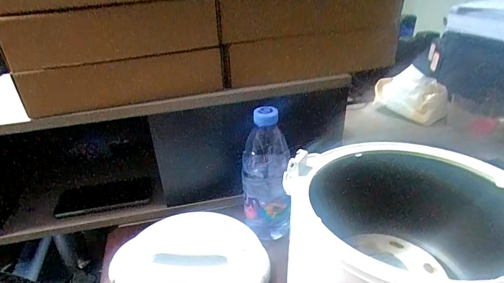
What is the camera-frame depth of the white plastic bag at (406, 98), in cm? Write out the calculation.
Edges: (375, 84), (446, 112)
True span across the view ≈ 19.1 cm
Apparent span = √((446 - 375)² + (112 - 84)²) = 76 px
Focal length ≈ 330 px
Distance = focal length · true span / apparent span = 330 · 19.1 / 76 = 82.9 cm
